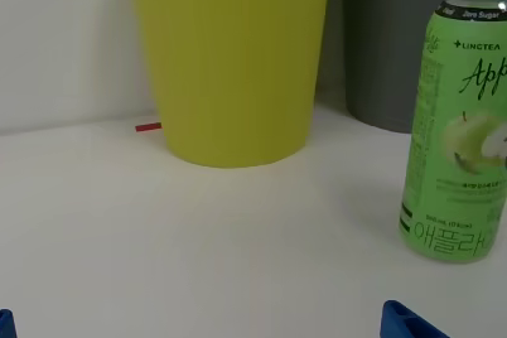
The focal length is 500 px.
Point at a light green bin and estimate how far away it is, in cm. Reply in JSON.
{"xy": [231, 27], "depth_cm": 40.6}
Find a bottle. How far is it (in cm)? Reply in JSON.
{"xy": [460, 102], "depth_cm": 28.4}
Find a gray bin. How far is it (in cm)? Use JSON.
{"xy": [419, 5], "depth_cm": 44.7}
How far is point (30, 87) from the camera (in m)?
0.582
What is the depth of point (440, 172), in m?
0.310
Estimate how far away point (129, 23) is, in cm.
56.8
